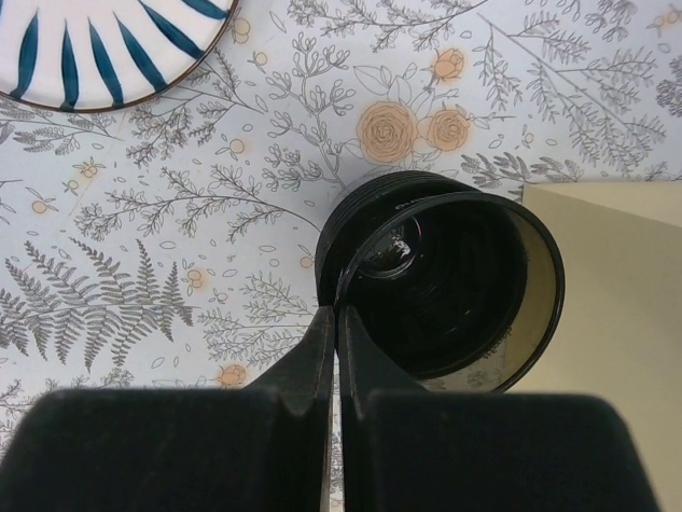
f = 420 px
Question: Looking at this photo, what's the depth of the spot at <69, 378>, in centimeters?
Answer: ~31.1 cm.

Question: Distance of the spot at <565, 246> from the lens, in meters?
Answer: ~0.246 m.

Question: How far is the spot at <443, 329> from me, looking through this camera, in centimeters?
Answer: ~20.7 cm.

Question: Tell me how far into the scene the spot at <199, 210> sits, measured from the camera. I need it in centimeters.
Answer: ~28.2 cm.

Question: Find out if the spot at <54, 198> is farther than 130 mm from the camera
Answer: Yes.

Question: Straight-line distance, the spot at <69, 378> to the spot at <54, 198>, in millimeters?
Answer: ~135 mm.

